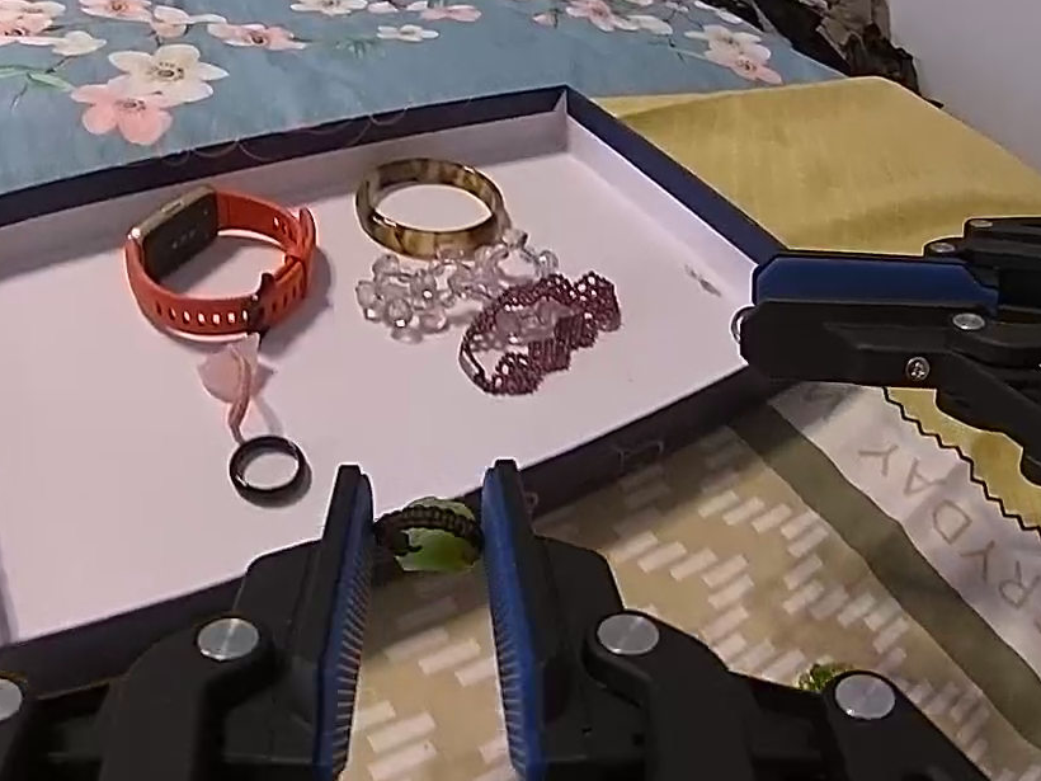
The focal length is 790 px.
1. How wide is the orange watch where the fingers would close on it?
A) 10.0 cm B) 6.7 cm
B
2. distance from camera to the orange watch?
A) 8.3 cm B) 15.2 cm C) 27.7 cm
C
